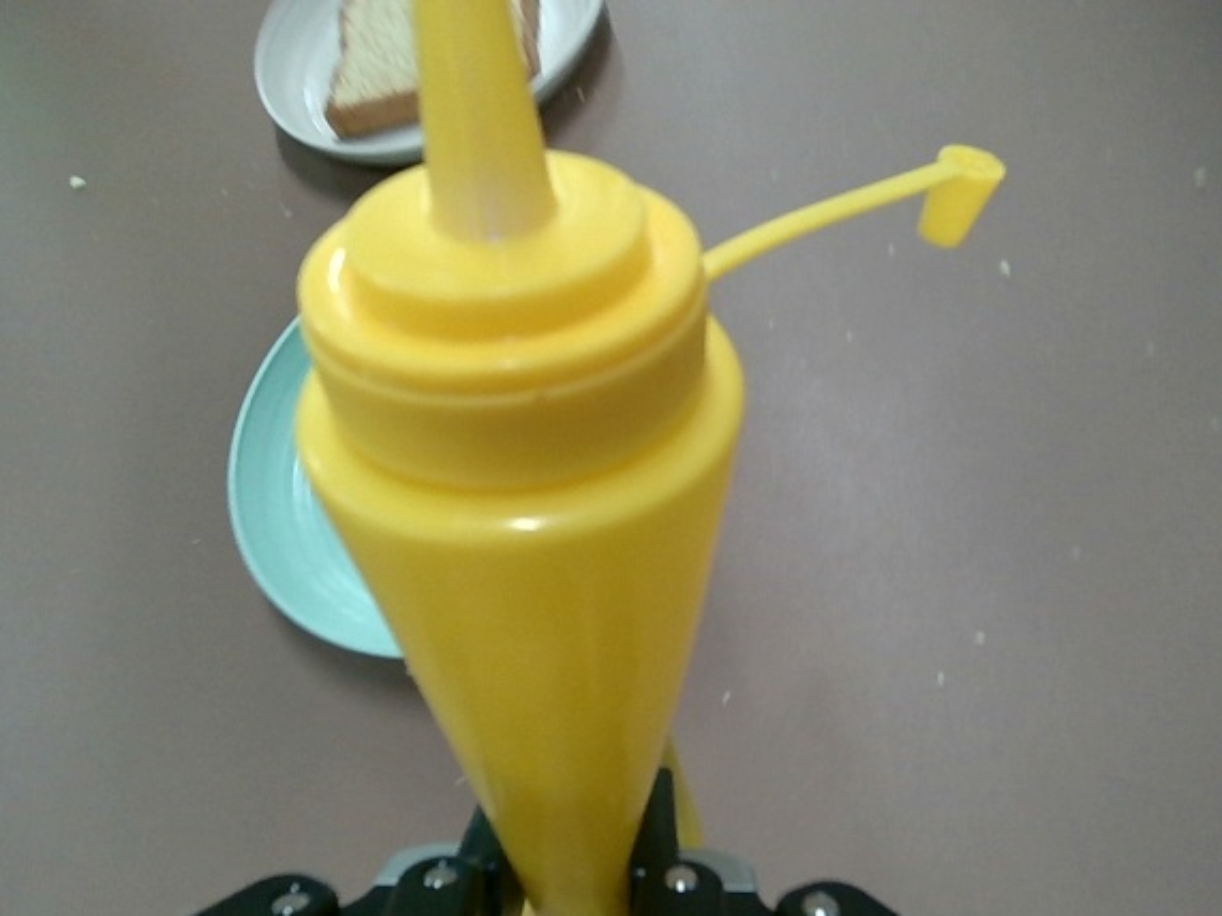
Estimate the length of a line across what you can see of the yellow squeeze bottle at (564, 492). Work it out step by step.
Actual size ~ 3.8 cm
Opposite edges: (299, 423), (715, 532)
Size in pixels = sqrt((715 - 299)**2 + (532 - 423)**2) = 430 px
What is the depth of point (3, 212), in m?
0.486
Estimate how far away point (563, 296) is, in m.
0.061
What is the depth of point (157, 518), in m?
0.377
